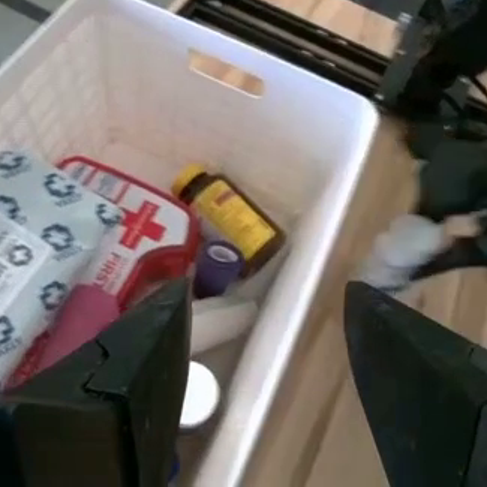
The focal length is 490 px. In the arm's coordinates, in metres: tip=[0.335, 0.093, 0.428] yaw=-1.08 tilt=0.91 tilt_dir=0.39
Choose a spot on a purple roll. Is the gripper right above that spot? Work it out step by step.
Purple roll: pixel (219, 264)
Going straight down, the gripper lands at: (189, 467)
Gap right in the image ≈ 0.018 m
Gap up in the image ≈ 0.173 m
Image right, in the arm's axes = (cos(yaw), sin(yaw)) = (cos(-1.08), sin(-1.08)) = (0.471, -0.882)
Image up, in the arm's axes = (-sin(yaw), cos(yaw)) = (0.882, 0.471)
Move = gap right · image right + gap up · image up = 0.018 · (0.471, -0.882) + 0.173 · (0.882, 0.471) = (0.161, 0.066) m
Target = tip + move = (0.335, 0.093) + (0.161, 0.066) = (0.496, 0.159) m
Length of the move = √(0.161² + 0.066²) = 0.174 m
Lined up (within 0.02 m)? 0.174 ≥ 0.02, so no
